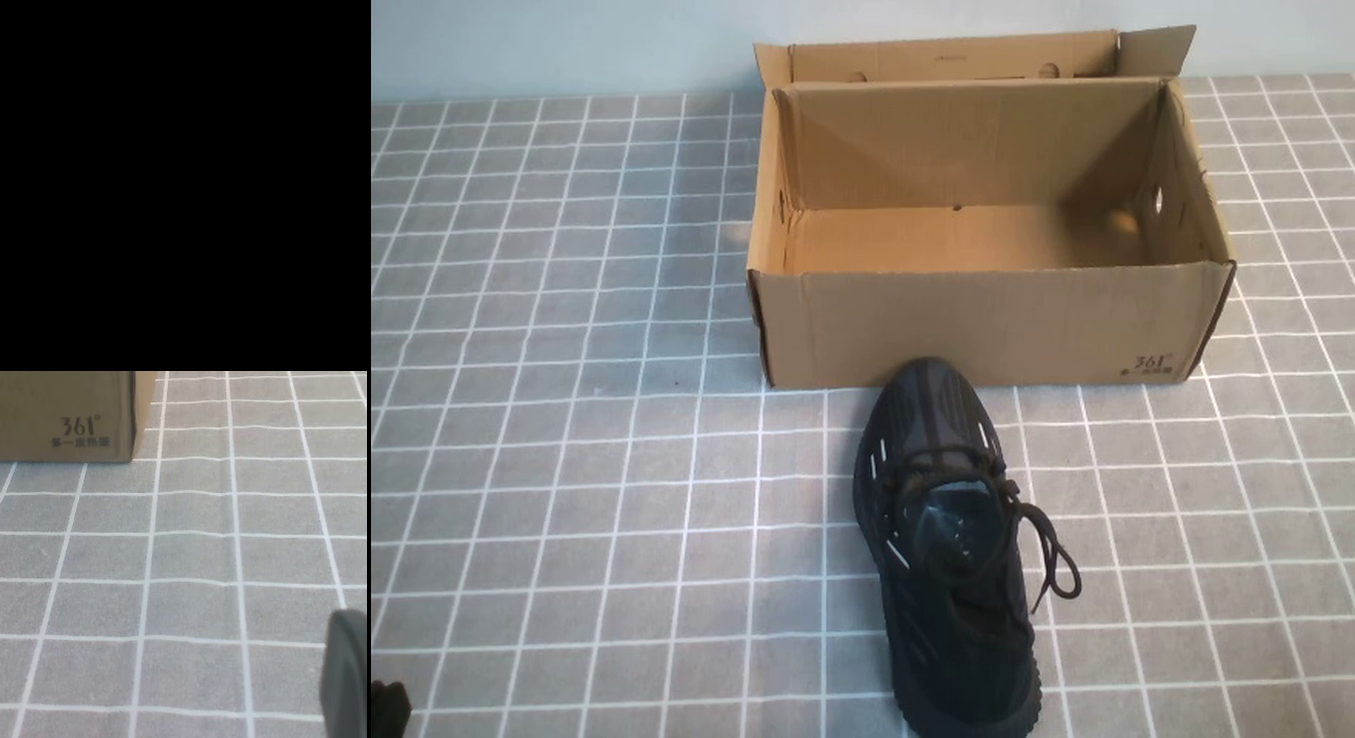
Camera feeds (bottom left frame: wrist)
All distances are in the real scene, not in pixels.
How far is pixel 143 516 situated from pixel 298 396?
0.181 meters

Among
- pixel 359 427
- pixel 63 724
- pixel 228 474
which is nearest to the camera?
pixel 63 724

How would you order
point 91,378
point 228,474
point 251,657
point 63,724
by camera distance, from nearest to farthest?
1. point 63,724
2. point 251,657
3. point 91,378
4. point 228,474

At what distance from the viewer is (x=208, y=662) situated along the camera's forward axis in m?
0.288

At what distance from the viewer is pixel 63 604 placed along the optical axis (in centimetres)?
31.4

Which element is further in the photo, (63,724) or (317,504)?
(317,504)

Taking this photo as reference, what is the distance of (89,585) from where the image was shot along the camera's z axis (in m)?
0.324

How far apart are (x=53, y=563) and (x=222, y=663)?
0.362 ft

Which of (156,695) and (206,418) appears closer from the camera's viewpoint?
(156,695)

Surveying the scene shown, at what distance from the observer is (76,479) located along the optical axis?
39.7cm

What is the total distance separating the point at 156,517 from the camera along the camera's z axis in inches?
14.47

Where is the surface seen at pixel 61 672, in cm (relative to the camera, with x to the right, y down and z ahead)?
(-5.5, 5.4, 28.2)

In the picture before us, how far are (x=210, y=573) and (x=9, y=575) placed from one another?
108mm

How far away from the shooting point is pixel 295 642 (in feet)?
0.974

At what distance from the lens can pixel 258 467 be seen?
15.99 inches

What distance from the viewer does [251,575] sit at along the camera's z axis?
0.331m

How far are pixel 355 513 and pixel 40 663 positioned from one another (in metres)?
0.199

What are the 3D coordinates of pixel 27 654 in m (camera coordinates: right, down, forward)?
(-0.073, 0.047, 0.290)

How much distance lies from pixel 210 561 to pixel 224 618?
4.1 cm

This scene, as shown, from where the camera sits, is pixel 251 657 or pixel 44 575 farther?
pixel 44 575

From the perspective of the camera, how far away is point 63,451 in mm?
403

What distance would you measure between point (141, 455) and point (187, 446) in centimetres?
3.3

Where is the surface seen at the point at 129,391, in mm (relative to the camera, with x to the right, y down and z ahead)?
(-32, -98, 371)
